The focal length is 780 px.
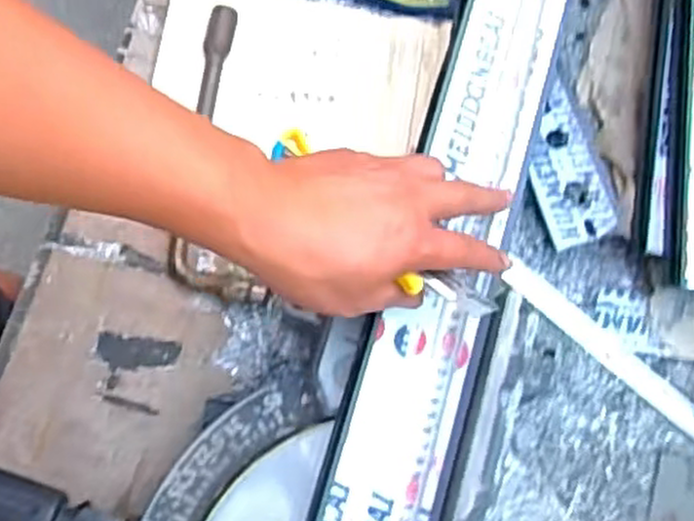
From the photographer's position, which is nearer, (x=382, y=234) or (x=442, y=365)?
(x=382, y=234)

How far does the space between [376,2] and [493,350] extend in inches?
14.36

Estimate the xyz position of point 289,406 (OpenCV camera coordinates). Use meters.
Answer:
(-0.043, 0.107, 0.570)

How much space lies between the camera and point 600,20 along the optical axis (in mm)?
745

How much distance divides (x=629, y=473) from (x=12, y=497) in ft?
1.51

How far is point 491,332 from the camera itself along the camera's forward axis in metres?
0.50

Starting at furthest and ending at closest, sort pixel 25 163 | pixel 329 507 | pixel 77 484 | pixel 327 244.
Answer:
pixel 77 484 > pixel 329 507 > pixel 327 244 > pixel 25 163

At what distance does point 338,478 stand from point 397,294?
0.13 meters

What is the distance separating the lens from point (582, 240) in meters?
0.65

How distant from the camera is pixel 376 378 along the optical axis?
52.3cm

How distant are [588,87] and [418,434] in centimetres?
38.2

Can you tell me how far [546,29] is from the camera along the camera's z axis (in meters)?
0.59

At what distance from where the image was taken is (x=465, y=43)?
0.58 meters

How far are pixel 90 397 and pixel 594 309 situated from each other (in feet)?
1.37

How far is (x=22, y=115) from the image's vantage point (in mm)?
329

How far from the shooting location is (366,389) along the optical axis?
523 mm

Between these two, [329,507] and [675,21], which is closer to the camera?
[329,507]

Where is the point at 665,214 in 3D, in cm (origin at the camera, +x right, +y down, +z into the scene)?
(25.3, -3.7, 63.3)

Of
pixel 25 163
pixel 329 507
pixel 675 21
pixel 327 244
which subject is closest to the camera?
pixel 25 163

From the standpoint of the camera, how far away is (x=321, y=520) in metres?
0.50

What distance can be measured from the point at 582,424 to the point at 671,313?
124 mm

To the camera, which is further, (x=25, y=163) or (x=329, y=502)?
(x=329, y=502)

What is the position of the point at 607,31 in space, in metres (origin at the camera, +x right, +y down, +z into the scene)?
(0.244, -0.214, 0.741)
